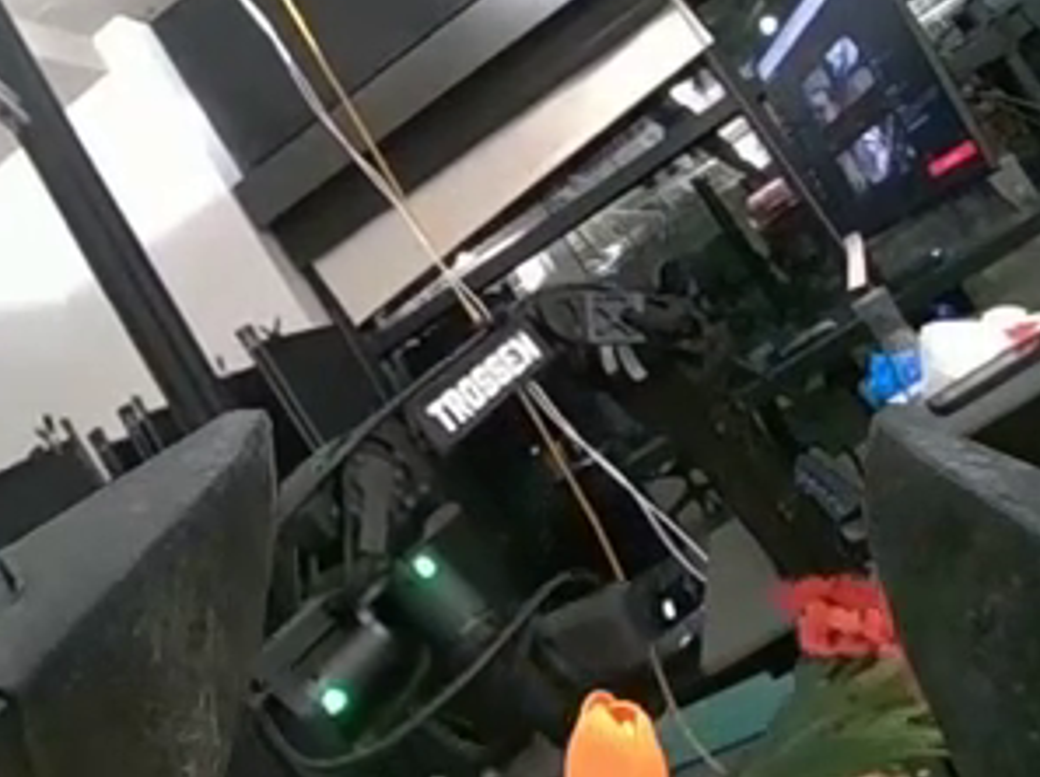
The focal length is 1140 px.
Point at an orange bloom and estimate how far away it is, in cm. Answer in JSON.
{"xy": [618, 768], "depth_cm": 52.6}
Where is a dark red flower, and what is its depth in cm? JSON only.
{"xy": [835, 607], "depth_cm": 74.7}
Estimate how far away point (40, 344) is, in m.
3.33
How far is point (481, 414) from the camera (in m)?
0.67
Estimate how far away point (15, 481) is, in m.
2.62
